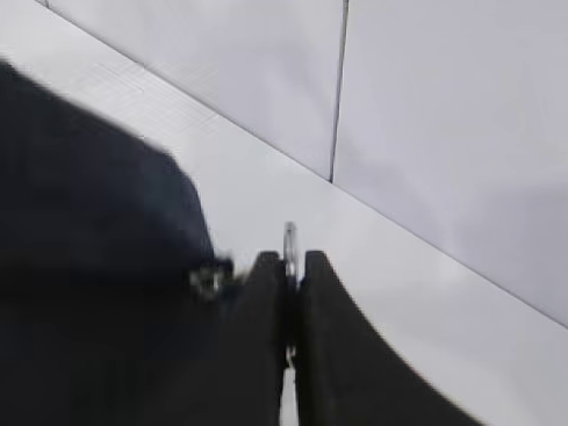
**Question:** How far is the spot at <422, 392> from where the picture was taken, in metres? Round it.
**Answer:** About 0.07 metres.

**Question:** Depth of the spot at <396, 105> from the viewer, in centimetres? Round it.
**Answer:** About 38 centimetres.

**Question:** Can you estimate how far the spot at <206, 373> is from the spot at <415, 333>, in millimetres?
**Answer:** About 339 millimetres.

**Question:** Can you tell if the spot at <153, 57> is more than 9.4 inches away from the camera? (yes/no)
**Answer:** Yes.

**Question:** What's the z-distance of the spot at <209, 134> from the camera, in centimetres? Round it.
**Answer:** About 54 centimetres.

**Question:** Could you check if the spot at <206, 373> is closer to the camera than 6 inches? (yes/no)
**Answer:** Yes.

